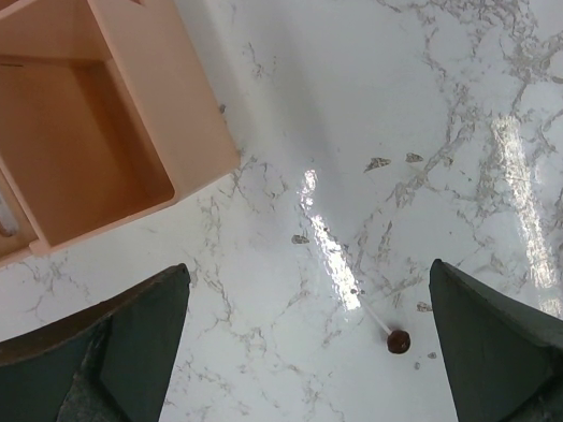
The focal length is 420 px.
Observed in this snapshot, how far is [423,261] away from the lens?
0.241 meters

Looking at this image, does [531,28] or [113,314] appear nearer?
[113,314]

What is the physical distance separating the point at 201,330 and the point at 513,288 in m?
0.195

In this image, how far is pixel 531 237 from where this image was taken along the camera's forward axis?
227mm

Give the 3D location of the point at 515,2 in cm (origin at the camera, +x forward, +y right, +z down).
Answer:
(20.1, 11.6, -10.4)

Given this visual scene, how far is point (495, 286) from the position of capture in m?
0.237

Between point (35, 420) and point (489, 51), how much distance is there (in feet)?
0.762

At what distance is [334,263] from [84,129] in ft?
0.507

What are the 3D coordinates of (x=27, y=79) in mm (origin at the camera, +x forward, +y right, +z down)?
(196, -113, -58)

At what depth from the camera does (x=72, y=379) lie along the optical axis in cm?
8.0

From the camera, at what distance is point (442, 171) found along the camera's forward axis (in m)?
0.227

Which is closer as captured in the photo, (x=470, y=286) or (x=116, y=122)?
(x=470, y=286)

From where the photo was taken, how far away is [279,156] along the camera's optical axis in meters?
0.241

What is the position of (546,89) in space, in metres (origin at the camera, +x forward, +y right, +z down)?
(0.208, 0.137, -0.063)

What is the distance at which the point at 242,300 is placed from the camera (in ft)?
0.878

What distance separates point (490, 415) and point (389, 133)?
0.161 meters

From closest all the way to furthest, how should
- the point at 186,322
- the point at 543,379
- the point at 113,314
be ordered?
the point at 543,379
the point at 113,314
the point at 186,322

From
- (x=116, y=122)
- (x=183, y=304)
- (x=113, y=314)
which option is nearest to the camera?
(x=113, y=314)

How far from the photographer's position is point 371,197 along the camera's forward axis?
238mm

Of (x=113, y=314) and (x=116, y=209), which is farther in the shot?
(x=116, y=209)

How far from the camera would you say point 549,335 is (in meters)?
0.079

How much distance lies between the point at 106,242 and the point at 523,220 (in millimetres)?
251

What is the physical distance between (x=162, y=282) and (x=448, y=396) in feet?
0.719
